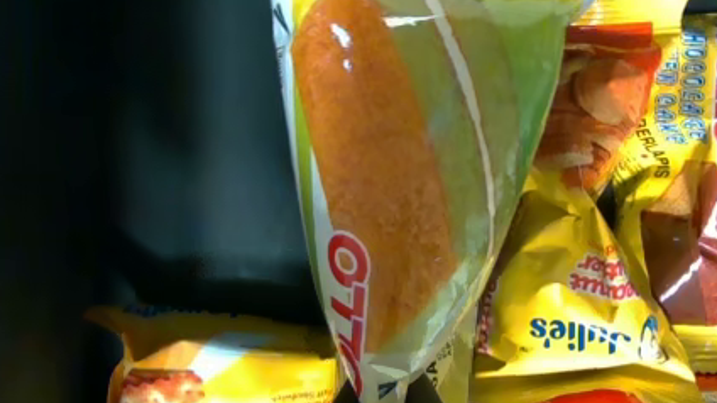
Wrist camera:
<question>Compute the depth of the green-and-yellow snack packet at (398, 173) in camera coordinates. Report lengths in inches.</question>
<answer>Maybe 3 in.</answer>
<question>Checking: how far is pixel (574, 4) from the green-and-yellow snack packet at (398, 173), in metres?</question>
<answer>The distance is about 0.04 m.</answer>
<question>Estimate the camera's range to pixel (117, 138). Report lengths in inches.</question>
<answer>It's roughly 6 in from the lens.</answer>
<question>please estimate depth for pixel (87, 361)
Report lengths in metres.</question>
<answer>About 0.14 m.</answer>
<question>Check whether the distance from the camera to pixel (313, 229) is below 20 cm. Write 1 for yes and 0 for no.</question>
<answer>1</answer>
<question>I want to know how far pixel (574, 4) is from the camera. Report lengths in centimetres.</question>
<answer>That's 8 cm.</answer>
